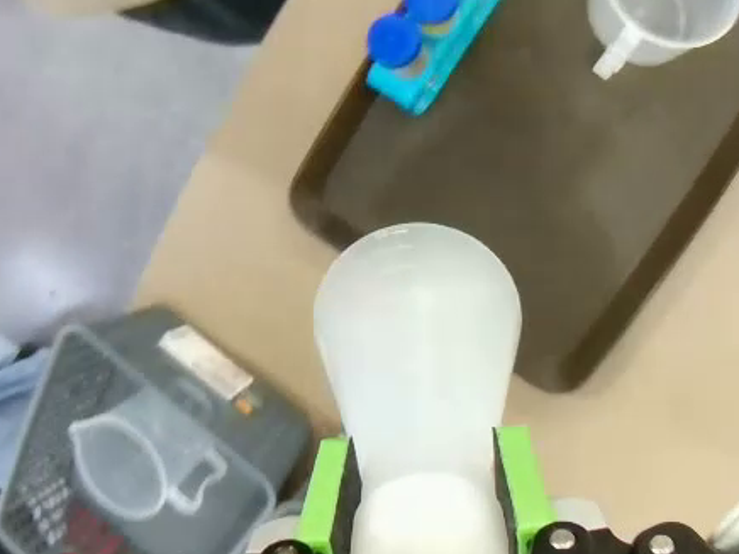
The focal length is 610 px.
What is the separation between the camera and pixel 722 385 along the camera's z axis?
1.537ft

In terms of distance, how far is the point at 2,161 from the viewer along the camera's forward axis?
1.675m

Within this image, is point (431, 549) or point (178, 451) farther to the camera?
point (178, 451)

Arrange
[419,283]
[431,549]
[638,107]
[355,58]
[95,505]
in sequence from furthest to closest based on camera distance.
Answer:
[95,505]
[355,58]
[638,107]
[419,283]
[431,549]

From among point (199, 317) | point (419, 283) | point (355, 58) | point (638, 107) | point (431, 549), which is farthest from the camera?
point (199, 317)

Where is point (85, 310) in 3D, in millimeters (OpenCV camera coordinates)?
(-841, 95, 1692)

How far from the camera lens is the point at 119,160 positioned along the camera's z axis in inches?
61.86

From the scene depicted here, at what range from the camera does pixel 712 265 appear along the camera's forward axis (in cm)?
45.3

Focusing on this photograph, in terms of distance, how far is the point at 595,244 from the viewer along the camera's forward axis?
1.542ft

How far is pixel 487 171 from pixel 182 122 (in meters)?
1.222

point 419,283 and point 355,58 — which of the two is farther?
point 355,58

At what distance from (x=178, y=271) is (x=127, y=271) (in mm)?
1175

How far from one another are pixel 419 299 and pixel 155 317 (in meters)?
0.411

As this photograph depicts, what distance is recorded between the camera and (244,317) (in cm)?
55.7

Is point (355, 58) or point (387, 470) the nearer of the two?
point (387, 470)

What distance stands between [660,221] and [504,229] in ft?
0.420

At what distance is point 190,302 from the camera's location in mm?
566

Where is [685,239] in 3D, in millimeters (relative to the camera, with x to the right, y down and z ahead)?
(240, -30, 427)

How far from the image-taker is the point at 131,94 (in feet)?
5.018

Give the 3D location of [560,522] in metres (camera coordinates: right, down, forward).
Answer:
(0.035, 0.045, 0.104)

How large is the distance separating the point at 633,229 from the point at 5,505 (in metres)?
0.649

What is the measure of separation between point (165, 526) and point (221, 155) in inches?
16.08

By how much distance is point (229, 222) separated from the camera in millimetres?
542
